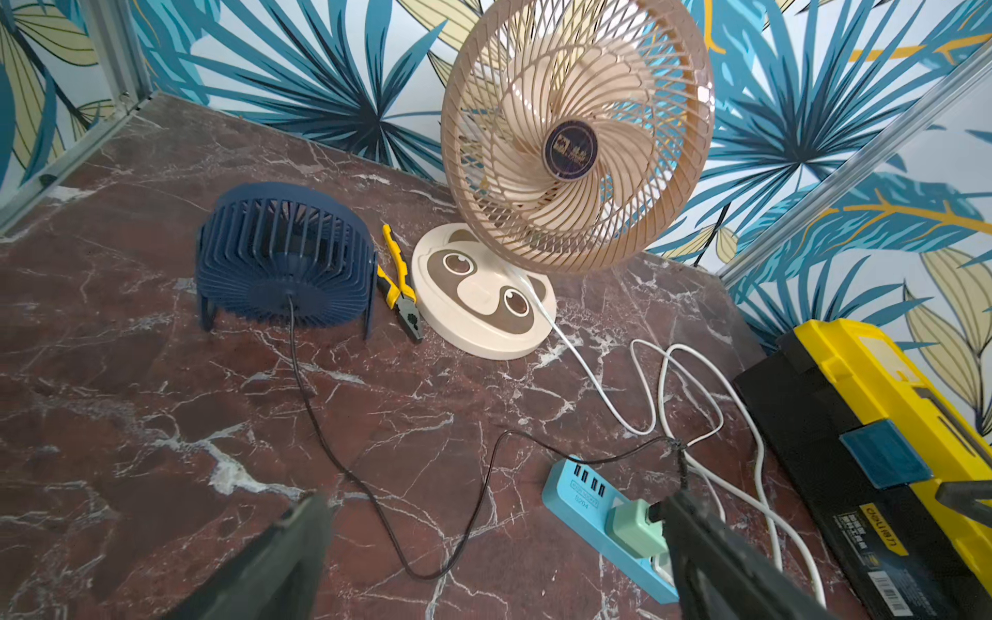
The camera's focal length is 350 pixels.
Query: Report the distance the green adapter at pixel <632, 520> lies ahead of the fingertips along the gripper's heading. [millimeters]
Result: 138 mm
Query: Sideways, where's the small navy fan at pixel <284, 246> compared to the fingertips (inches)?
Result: Left by 6.1 in
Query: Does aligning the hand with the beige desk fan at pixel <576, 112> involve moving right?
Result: Yes
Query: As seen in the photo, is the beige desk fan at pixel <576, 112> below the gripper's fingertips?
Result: No
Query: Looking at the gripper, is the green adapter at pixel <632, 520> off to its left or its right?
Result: Right
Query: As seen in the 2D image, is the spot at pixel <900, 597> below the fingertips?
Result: Yes
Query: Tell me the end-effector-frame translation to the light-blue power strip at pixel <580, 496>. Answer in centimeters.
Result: Right by 8.6 cm / down by 22.8 cm / forward by 17.0 cm
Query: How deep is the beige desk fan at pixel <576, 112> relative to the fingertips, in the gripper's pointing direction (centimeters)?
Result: 26.5 cm
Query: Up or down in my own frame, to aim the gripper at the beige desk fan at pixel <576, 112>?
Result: Up
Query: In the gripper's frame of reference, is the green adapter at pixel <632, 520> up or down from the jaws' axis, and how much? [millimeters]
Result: Down by 215 mm
